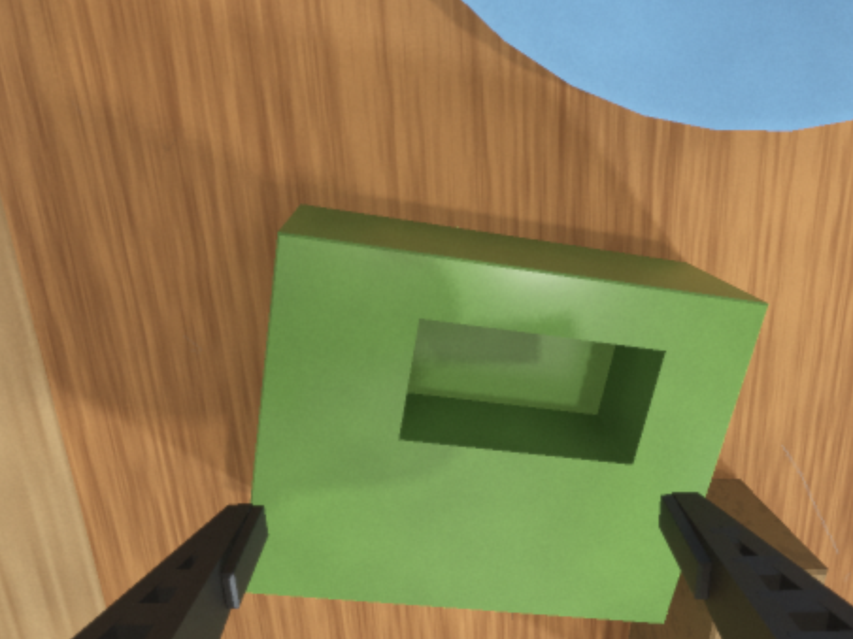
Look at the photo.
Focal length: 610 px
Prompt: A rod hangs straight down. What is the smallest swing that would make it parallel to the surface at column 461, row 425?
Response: approximately 0 degrees

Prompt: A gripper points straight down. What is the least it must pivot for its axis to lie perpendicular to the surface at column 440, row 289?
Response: approximately 0 degrees

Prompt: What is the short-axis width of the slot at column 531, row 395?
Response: approximately 0.027 m

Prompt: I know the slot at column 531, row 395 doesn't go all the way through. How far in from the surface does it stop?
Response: approximately 0.023 m

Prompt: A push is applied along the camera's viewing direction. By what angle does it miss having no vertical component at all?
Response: approximately 70 degrees

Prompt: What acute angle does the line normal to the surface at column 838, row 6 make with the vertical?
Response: approximately 29 degrees

